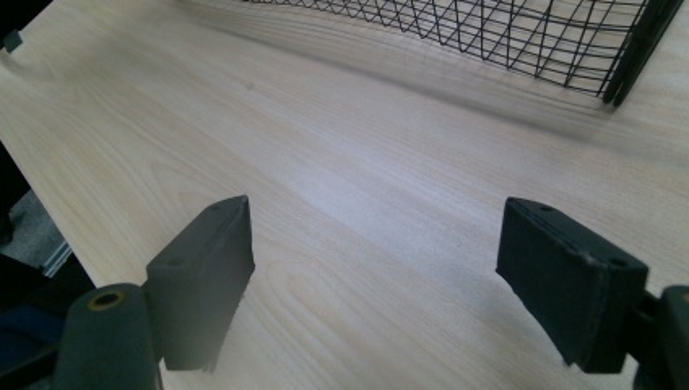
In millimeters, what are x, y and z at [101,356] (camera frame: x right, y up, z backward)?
(-34, -23, -49)

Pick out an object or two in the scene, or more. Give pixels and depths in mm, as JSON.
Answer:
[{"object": "basket", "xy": [520, 41], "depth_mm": 177}]

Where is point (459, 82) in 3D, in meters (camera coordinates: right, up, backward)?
(0.059, 0.057, -0.179)

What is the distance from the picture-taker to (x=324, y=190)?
17.9 cm

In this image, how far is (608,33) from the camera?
16.4cm

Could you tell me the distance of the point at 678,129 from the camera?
13.6cm

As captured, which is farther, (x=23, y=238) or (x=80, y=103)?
(x=23, y=238)

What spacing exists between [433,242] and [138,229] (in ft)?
0.565

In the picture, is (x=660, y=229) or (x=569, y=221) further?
(x=660, y=229)

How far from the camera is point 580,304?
0.069 m

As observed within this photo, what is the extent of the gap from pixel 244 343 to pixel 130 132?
0.614 ft

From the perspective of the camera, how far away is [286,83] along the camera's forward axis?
223 mm

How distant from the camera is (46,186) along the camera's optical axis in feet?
0.861

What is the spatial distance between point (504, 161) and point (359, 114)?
0.078 metres

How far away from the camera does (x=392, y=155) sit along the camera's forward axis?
174 millimetres

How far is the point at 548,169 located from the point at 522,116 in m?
0.029

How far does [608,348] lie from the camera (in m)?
0.068

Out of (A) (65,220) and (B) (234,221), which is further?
(A) (65,220)
